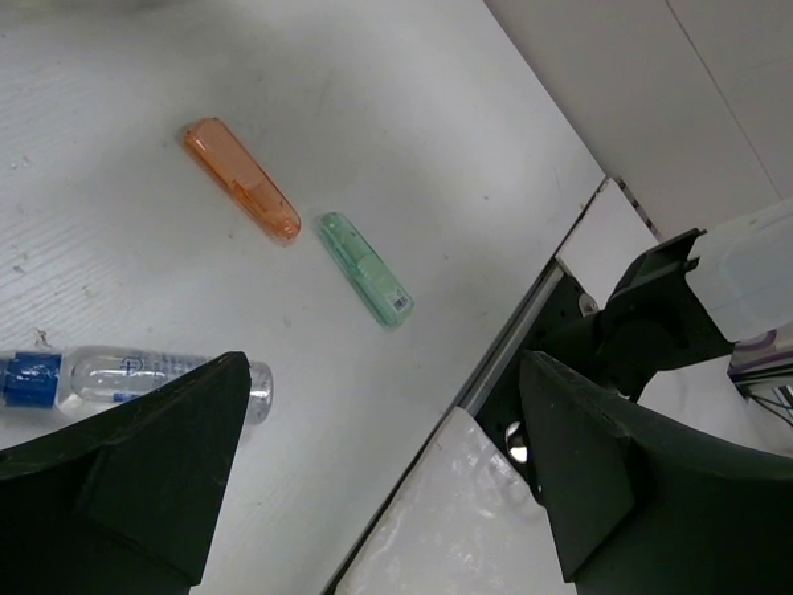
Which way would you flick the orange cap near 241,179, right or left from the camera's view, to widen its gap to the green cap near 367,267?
Left
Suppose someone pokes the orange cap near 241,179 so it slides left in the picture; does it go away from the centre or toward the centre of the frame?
Away from the centre
